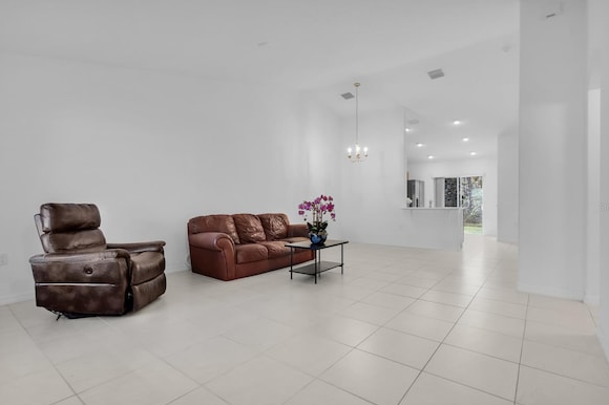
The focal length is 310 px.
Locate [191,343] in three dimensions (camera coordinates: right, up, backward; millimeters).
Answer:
(-839, -1049, -2295)

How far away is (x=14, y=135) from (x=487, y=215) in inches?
470

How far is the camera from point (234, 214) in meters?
5.39

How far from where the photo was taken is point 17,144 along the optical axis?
3.45 metres

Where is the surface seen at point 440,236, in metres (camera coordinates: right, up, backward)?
(2.97, -0.75, -6.86)

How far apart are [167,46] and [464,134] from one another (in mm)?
7942

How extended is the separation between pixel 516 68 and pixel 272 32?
3973 millimetres

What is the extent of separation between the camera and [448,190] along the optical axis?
1319 cm

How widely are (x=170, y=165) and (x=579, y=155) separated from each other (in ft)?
16.6

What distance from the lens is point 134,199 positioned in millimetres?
4316

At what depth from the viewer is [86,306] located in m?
2.81

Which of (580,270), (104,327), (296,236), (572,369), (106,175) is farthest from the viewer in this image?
(296,236)

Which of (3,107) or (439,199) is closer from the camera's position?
(3,107)

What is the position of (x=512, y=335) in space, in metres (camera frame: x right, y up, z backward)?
(1.59, -1.02, -2.39)

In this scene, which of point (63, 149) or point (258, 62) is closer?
point (63, 149)

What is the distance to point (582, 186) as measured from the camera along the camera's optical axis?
3232 mm

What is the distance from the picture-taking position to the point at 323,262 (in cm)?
473

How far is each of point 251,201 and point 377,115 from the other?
3.92 meters

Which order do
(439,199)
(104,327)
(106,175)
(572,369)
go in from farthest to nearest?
1. (439,199)
2. (106,175)
3. (104,327)
4. (572,369)

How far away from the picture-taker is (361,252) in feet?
21.0

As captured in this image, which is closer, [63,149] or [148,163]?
[63,149]

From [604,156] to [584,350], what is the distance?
132 centimetres

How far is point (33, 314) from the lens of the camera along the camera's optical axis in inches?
119
